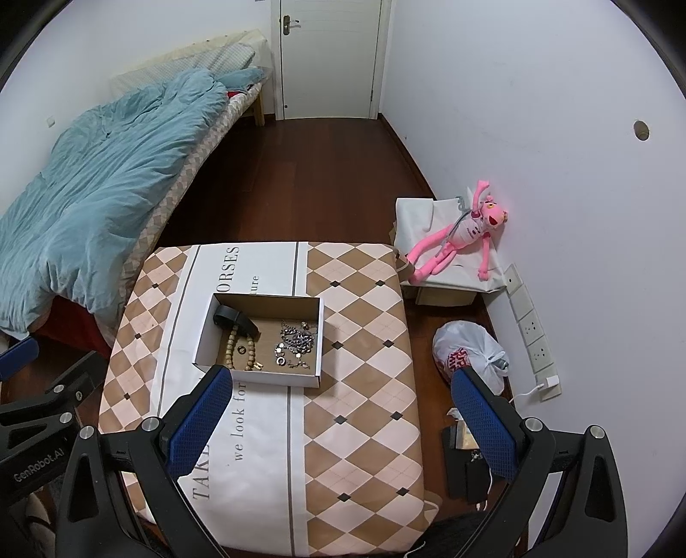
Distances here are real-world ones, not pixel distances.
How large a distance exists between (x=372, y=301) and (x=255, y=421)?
0.913ft

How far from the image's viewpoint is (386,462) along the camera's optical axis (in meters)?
0.314

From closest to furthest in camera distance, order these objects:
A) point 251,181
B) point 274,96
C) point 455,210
point 455,210, point 251,181, point 274,96

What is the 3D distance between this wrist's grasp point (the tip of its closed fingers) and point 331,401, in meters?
0.266

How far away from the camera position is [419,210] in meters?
0.975

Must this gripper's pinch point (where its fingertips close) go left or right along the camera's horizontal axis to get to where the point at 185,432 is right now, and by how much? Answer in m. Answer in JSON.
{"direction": "left", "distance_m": 0.051}

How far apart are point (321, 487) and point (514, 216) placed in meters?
0.854

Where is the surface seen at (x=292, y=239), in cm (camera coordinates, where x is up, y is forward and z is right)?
(23.1, 114.9, -21.7)

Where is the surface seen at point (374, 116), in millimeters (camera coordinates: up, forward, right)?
(1596, 2026, 301)

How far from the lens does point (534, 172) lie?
1.784ft

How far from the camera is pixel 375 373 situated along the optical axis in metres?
0.390

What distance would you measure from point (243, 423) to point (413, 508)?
27.9 cm

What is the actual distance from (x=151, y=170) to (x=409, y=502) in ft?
3.089

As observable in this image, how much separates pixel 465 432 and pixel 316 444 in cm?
54.6

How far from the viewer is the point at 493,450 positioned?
66 mm

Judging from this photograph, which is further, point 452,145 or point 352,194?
point 352,194

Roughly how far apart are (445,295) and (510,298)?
8.99 inches

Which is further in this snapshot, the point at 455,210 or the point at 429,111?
the point at 429,111

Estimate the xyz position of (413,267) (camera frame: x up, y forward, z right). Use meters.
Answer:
(0.062, 0.664, 0.185)

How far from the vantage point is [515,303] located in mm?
711

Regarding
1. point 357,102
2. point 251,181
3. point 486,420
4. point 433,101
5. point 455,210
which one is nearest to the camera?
point 486,420

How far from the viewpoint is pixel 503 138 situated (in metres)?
0.637

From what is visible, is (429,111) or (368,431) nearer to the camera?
(368,431)

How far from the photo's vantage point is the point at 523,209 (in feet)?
2.061

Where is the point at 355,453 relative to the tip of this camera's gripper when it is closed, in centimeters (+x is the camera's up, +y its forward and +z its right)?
(-19.1, 19.2, 1.9)

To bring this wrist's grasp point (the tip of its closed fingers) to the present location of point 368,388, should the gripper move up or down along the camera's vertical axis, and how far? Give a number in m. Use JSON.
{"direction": "down", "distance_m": 0.108}

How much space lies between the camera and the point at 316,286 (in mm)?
475
